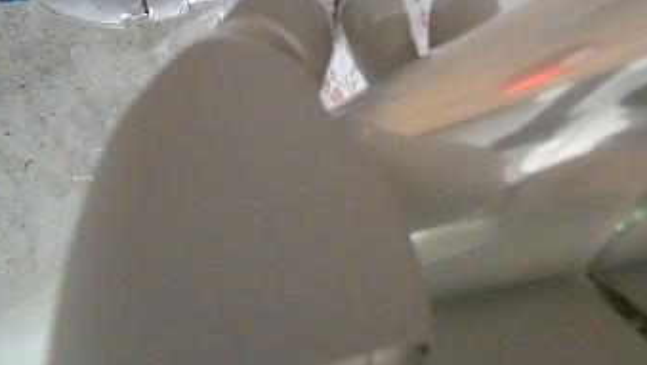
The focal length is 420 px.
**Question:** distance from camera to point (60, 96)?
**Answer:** Point (60, 96) sits about 70.1 cm away.

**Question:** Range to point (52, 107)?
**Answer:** Approximately 69.7 cm.

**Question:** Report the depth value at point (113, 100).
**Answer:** About 74.6 cm.

